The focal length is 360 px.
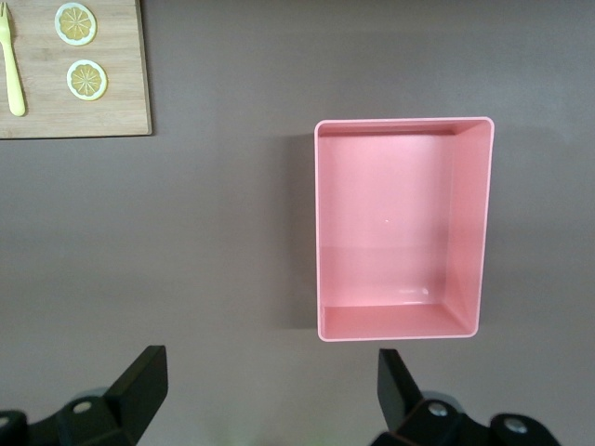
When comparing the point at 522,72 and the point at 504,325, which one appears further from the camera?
the point at 504,325

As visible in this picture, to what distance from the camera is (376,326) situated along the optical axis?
56.7 cm

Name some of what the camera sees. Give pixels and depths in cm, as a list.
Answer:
- salmon-pink plastic bin (403, 229): 60.4 cm

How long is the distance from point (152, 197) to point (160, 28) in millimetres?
261

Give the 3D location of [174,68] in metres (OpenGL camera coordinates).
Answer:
(-0.194, 0.242, -0.553)

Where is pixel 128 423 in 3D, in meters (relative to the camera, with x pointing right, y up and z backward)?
(-0.056, -0.065, -0.117)

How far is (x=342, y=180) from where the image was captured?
1.928 feet

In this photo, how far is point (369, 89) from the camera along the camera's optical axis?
1.839 ft

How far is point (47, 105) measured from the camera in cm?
55.2

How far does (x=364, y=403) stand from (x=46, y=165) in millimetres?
693

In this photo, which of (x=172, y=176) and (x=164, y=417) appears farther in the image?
(x=164, y=417)

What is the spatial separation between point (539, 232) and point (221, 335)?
578mm

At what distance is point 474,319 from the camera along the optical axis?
0.54 meters

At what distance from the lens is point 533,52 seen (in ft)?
1.80

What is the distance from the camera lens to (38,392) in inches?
26.07

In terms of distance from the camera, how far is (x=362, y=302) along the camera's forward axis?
24.78 inches

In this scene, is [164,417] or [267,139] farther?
[164,417]

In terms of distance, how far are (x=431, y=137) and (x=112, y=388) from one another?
568 mm
